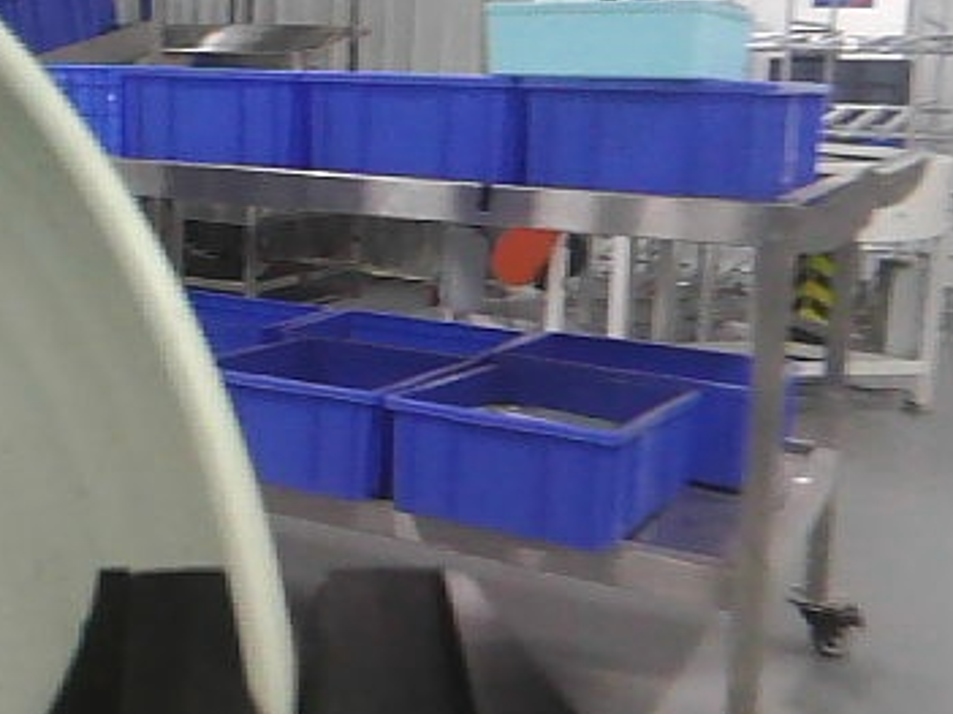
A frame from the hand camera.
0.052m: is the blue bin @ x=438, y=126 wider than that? yep
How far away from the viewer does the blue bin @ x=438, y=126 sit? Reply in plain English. Seen from the camera, the blue bin @ x=438, y=126 lies at a depth of 1.72m.
